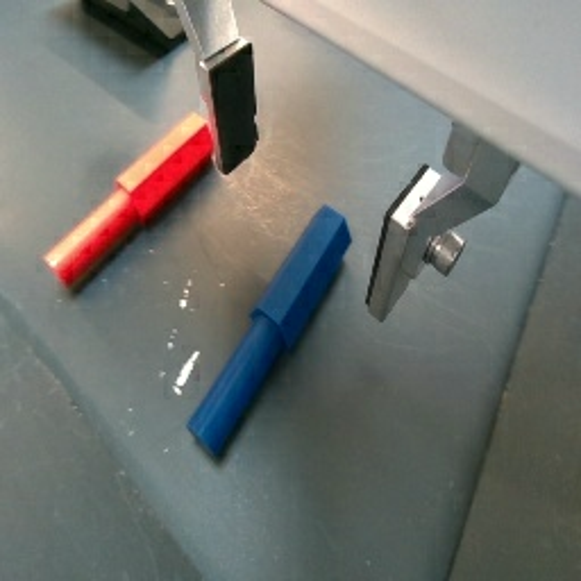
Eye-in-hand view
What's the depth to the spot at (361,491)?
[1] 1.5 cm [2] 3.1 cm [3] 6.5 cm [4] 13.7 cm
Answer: [4] 13.7 cm
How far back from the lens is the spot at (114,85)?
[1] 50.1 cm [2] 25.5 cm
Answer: [2] 25.5 cm
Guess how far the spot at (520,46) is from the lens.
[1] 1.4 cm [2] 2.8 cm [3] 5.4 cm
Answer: [3] 5.4 cm
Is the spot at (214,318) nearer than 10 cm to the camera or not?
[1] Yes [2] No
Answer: [2] No
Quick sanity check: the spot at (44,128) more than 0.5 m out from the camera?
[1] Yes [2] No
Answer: [2] No
